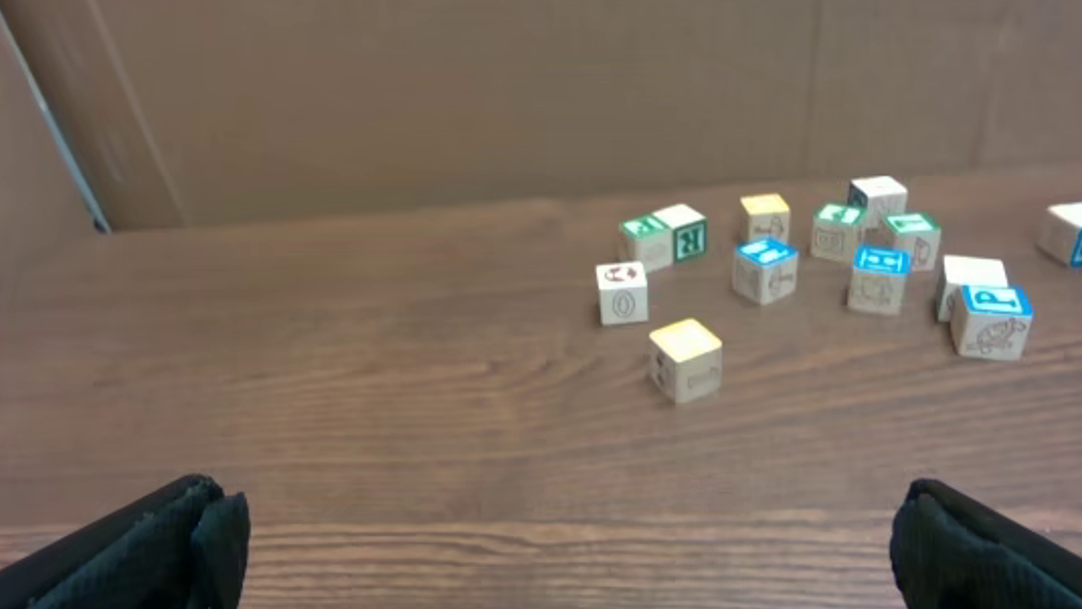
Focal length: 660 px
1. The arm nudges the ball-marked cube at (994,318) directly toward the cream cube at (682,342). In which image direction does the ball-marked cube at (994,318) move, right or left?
left
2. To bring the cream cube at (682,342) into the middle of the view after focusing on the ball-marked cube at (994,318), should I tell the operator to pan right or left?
left
